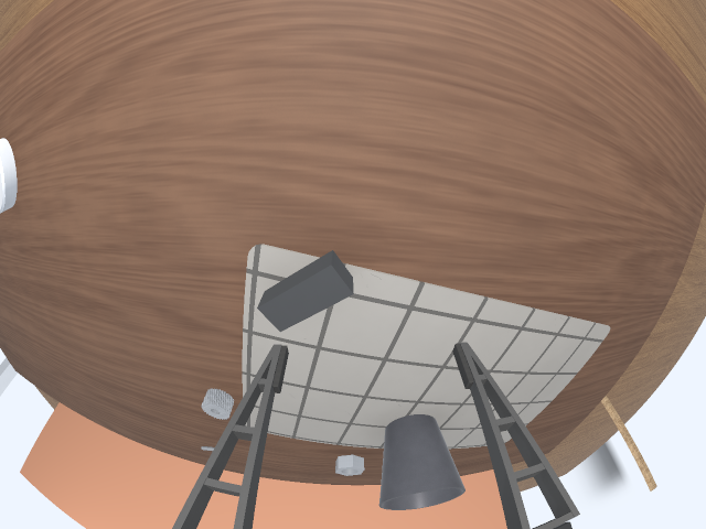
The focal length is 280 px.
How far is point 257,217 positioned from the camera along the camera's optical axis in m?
0.173

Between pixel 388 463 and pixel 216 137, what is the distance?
32.4 centimetres

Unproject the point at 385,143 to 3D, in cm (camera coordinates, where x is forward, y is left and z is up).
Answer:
(15.3, -1.9, 7.1)

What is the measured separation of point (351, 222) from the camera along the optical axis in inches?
6.92

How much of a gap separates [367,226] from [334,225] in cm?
2.1

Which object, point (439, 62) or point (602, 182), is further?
point (602, 182)

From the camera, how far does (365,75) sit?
0.133 metres

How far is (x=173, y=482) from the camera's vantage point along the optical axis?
49.7 cm

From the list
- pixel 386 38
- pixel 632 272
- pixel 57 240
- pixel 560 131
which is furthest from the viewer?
pixel 632 272

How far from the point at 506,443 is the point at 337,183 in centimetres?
49.2

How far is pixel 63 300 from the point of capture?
20.8cm

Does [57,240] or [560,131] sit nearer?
[560,131]

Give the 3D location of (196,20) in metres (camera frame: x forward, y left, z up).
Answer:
(0.107, 0.099, 0.155)

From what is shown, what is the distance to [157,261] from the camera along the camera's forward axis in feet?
0.611

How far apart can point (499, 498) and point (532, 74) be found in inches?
37.65

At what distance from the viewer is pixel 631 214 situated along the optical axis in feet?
0.554

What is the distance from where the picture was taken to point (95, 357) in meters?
0.253
